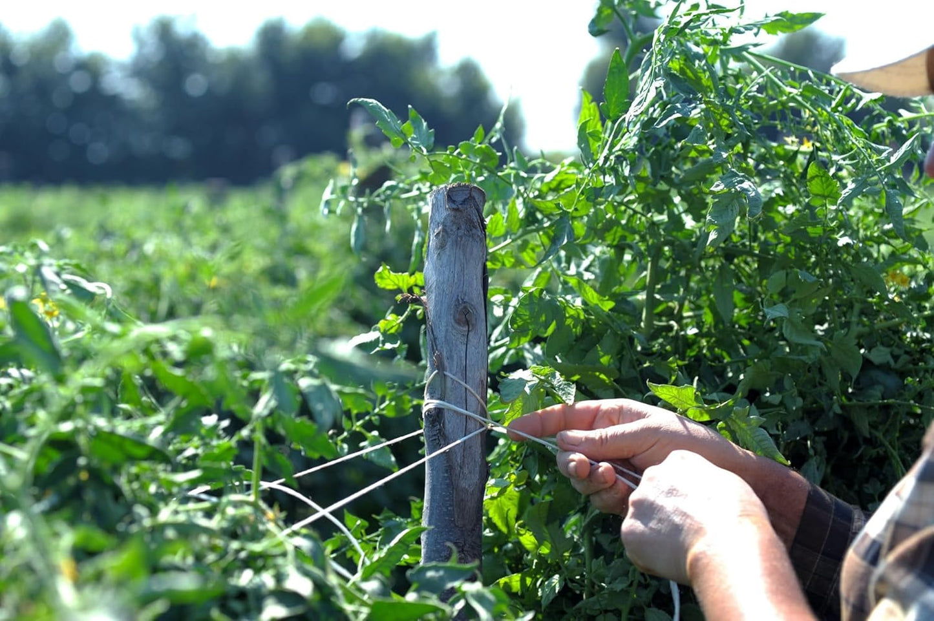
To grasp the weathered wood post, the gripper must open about 1.9 inches.
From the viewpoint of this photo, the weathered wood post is 45.5 inches away.
